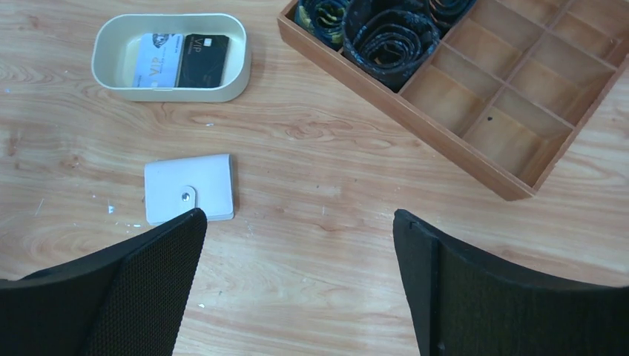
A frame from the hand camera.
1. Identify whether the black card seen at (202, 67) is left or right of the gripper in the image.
left
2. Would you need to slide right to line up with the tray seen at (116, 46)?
no
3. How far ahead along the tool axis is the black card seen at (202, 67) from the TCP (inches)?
11.5 inches
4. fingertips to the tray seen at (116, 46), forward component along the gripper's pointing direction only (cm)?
31.7 centimeters
